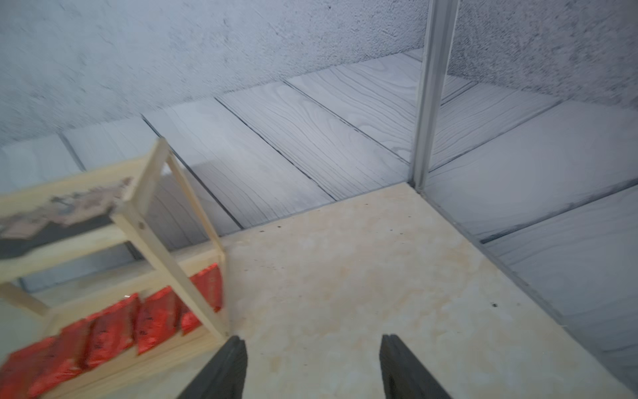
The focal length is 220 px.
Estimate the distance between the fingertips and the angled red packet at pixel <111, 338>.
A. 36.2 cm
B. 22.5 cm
A. 36.2 cm
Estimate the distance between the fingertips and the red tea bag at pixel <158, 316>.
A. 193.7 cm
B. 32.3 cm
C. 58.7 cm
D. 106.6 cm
B. 32.3 cm
